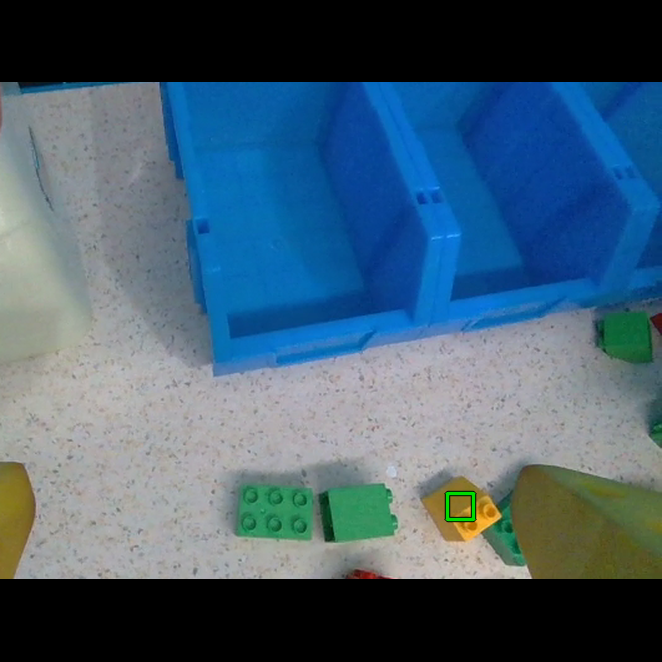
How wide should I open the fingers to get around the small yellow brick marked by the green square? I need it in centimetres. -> 3.8
